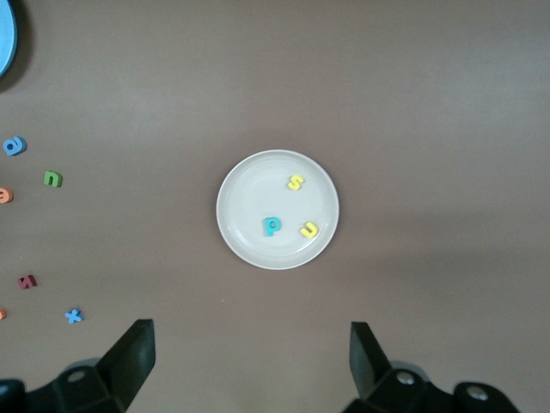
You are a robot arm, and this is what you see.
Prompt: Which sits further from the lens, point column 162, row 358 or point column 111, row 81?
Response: Point column 162, row 358 is the farther one.

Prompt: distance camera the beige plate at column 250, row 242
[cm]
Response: Maybe 56.9 cm.

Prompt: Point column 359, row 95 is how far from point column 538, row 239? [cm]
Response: Best guess: 39.2 cm.

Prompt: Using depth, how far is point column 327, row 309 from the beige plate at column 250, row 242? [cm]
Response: Just about 18.6 cm.

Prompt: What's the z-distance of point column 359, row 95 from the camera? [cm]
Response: Depth: 52.8 cm.

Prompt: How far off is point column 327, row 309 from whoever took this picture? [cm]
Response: Point column 327, row 309 sits about 59.6 cm away.

